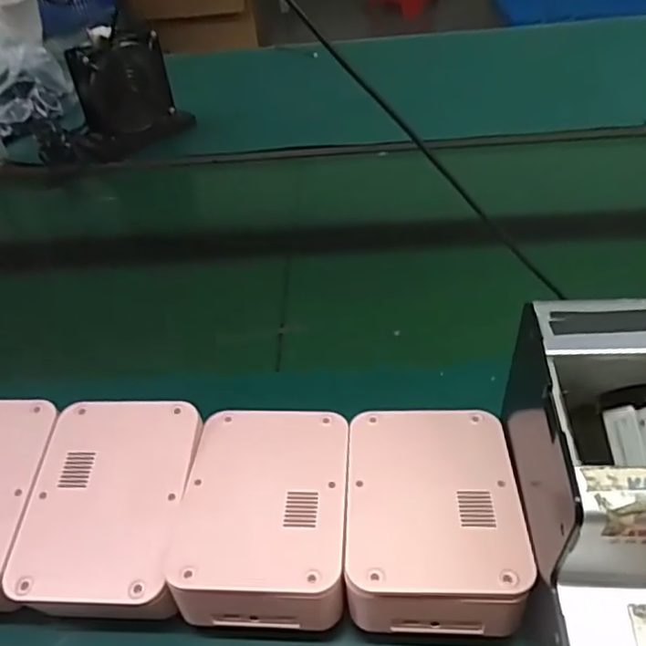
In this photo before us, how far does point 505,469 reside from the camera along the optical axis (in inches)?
14.15

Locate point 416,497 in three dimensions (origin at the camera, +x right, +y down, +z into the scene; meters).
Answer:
(0.054, 0.101, 0.351)

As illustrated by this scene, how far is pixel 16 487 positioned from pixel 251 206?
1.885 ft

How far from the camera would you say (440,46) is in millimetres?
908

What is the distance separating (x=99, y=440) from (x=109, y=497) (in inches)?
1.73

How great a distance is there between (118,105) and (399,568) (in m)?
0.725

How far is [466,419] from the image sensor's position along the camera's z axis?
1.302 feet

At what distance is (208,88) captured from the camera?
2.804ft

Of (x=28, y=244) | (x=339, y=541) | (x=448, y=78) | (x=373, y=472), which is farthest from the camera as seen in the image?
(x=448, y=78)

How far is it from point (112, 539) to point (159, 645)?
0.220 ft

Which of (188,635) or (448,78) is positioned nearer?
(188,635)

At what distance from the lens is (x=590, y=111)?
88.1cm

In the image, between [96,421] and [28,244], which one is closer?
[96,421]

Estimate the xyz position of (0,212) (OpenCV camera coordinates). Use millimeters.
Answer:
(-430, -148, 806)

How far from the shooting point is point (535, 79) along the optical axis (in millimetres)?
898

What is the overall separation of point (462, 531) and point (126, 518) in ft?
0.638

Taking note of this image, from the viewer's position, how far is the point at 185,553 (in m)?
0.338

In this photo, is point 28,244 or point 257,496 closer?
point 257,496

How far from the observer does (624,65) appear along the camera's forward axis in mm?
870

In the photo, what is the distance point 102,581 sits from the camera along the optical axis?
0.340 metres

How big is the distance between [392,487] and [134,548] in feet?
0.503

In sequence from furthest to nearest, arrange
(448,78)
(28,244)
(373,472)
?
(448,78) > (28,244) > (373,472)

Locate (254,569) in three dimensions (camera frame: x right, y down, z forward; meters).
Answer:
(-0.037, 0.133, 0.326)
